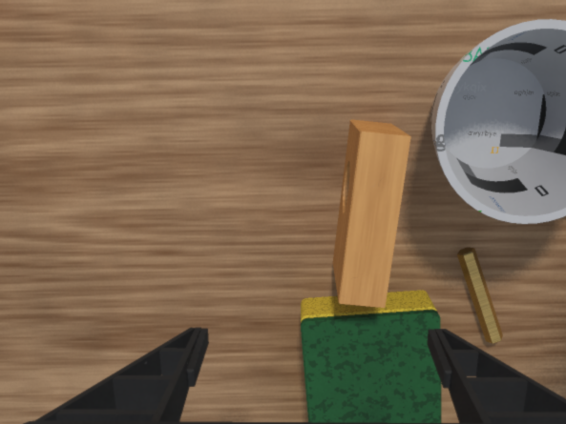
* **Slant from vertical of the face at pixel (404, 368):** 90 deg
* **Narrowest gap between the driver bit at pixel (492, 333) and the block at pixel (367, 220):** 44 millimeters
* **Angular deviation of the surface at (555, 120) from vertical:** 12 deg
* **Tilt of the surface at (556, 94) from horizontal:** 78 deg
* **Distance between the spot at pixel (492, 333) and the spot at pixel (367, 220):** 117 millimeters
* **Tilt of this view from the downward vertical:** 14 deg
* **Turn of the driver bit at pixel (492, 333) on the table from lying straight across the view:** 68 deg
